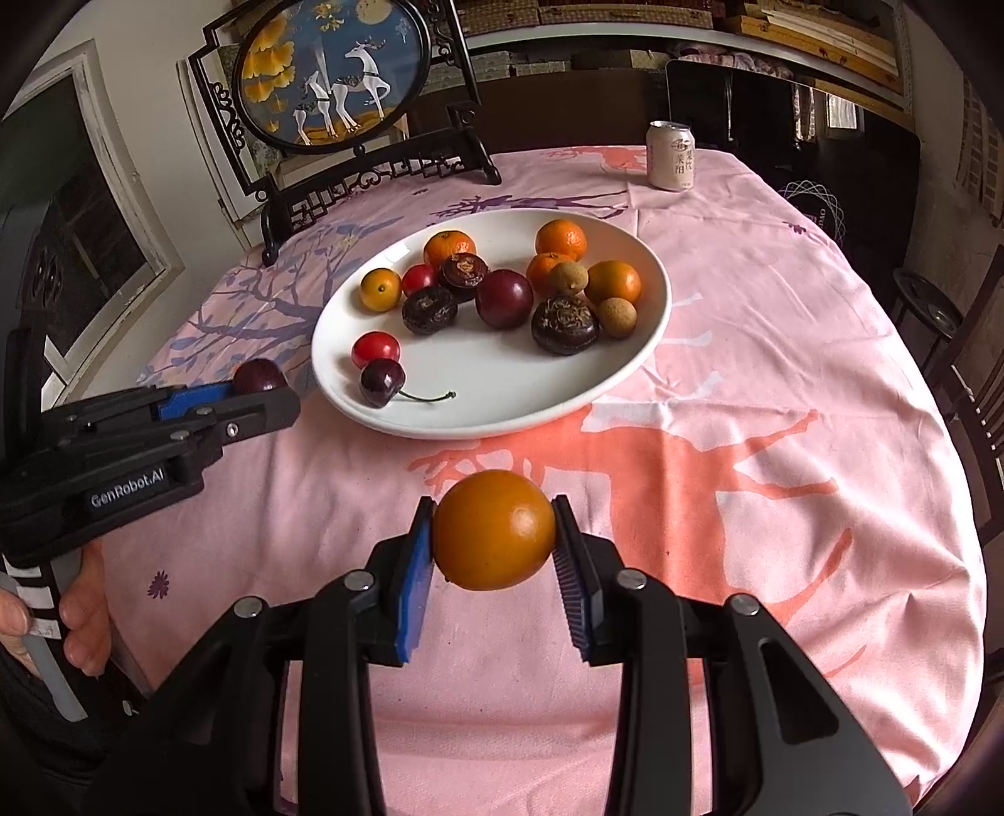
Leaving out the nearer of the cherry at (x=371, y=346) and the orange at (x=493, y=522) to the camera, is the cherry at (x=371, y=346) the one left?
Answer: Yes.
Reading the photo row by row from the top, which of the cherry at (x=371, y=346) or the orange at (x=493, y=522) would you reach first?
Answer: The cherry.
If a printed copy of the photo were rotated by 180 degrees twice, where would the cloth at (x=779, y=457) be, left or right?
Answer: Right.
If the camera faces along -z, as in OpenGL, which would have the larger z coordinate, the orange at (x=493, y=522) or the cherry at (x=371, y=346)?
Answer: The orange.
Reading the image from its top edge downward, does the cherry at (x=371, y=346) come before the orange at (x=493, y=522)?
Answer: Yes.
